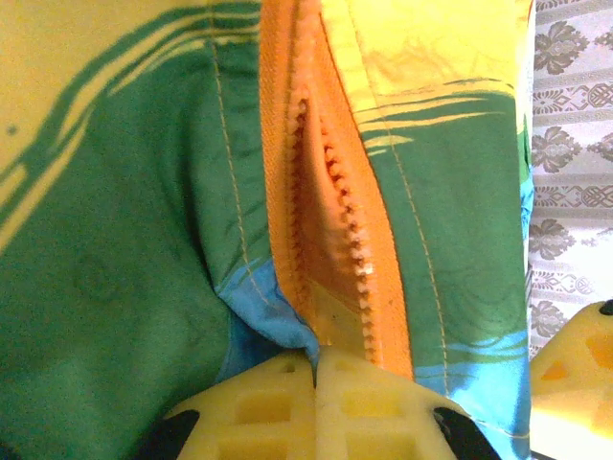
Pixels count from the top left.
As far as I can tell, the spot at <365, 178> is 3 inches from the camera.
The distance separating the spot at <299, 240> and the spot at <204, 232> is roughly 1 inch.
The z-distance from the camera to the orange zipper near <326, 220> is 3 inches.
Out of the spot at <204, 232> and the spot at <43, 178>, closest to the camera is the spot at <43, 178>.
From the spot at <365, 178> to the spot at <196, 333> it is 2 inches.
